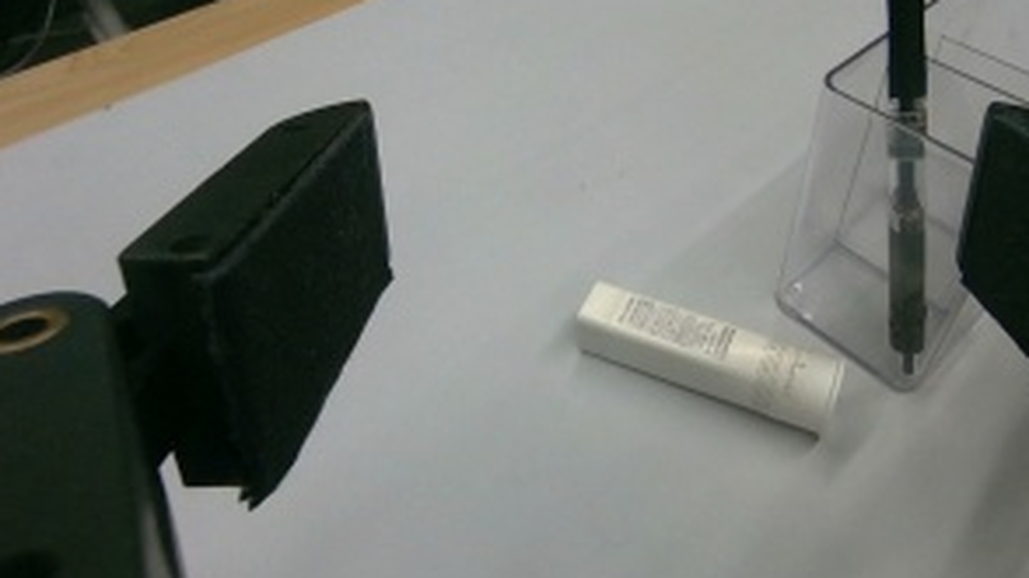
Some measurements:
range to the small white tube at (673, 345) (meters): 0.248
length estimate for the small white tube at (673, 345) (meters): 0.087
the small white tube at (673, 345) real width (meters): 0.024
